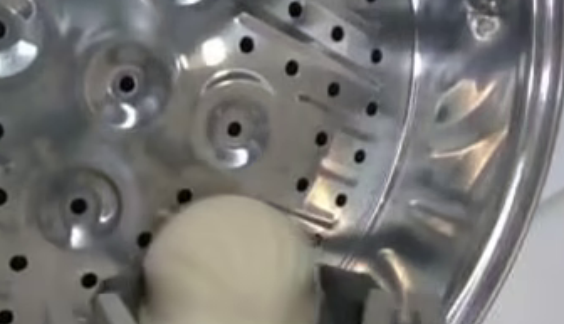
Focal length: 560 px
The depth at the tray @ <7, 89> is 187 mm.
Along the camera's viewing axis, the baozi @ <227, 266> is 224 mm out.
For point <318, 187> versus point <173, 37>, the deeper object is point <318, 187>.
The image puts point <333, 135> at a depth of 260 mm.
